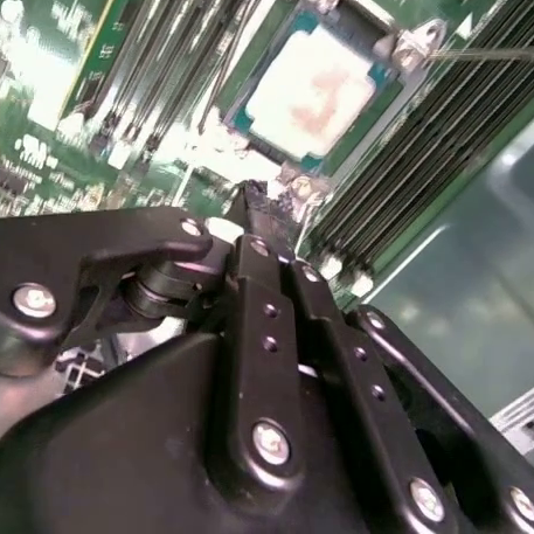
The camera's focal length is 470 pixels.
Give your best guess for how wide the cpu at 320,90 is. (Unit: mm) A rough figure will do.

43

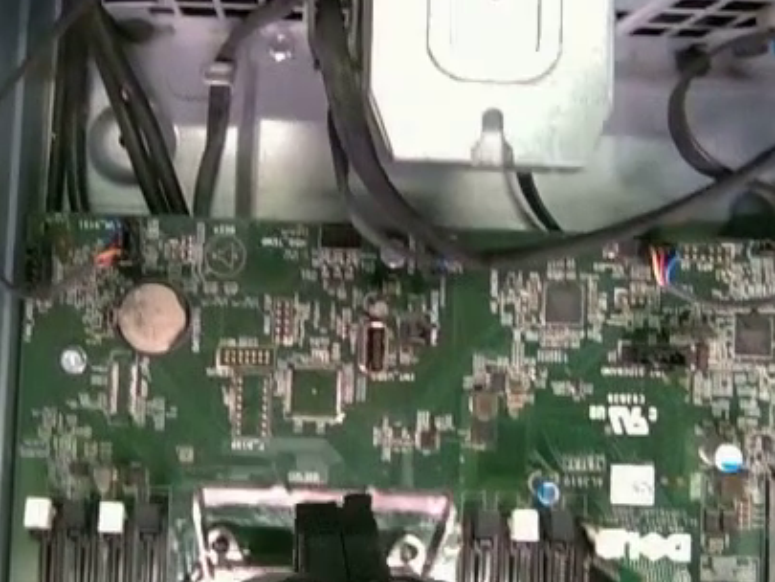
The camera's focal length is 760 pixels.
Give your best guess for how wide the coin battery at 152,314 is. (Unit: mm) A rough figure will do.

21

